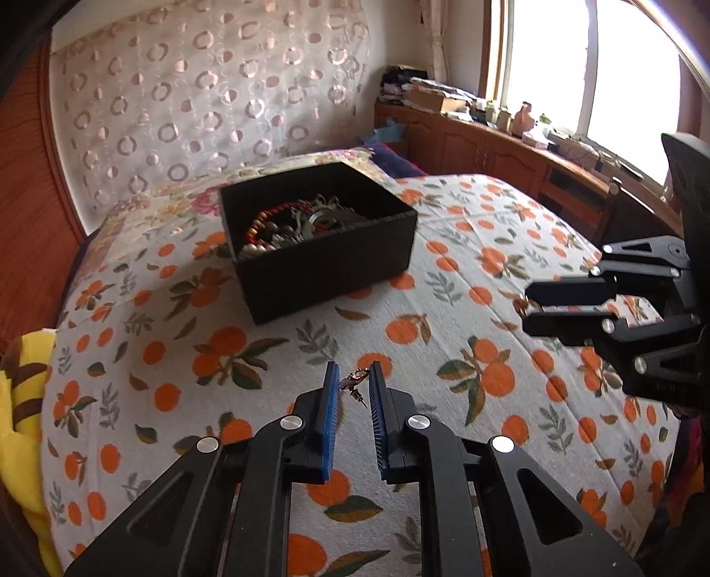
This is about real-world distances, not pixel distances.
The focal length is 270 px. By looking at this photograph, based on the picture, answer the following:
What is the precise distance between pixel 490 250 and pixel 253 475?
274mm

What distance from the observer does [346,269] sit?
0.184m

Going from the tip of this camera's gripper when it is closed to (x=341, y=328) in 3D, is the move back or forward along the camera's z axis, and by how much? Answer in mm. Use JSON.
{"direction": "forward", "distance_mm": 51}

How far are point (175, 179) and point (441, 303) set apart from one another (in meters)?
2.089

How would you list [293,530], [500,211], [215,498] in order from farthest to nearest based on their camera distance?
[500,211] → [293,530] → [215,498]

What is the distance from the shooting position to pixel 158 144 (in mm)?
1276

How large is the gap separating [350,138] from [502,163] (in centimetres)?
127.5

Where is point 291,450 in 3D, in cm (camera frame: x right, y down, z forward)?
(-1.8, 4.3, 6.9)

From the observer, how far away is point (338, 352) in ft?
0.554

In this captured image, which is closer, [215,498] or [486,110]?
[215,498]

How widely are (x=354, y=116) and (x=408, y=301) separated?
2.180m

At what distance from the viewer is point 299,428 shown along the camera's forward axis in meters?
0.074

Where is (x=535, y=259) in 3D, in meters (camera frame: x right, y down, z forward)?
(0.197, -0.046, 0.247)

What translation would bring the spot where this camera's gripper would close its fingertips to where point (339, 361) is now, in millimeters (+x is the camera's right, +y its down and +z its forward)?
(-9, 1, 34)

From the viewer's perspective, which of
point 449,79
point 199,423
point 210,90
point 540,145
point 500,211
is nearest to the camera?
point 199,423

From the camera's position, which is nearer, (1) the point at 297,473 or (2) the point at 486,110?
(1) the point at 297,473

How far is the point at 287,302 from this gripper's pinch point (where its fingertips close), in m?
0.074

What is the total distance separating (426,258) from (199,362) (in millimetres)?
201

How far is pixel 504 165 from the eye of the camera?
1146 millimetres

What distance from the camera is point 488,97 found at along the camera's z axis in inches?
53.05

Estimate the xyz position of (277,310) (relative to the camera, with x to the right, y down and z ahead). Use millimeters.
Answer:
(-52, 6, 179)

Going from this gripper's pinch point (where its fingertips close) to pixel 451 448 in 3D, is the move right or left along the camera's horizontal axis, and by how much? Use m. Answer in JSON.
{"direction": "right", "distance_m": 0.027}

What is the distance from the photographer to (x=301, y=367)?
0.160 m

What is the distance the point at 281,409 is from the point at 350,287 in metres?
0.099

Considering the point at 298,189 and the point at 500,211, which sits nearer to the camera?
the point at 298,189

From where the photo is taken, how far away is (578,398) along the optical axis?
13.9 centimetres

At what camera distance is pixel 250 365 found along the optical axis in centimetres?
15.9
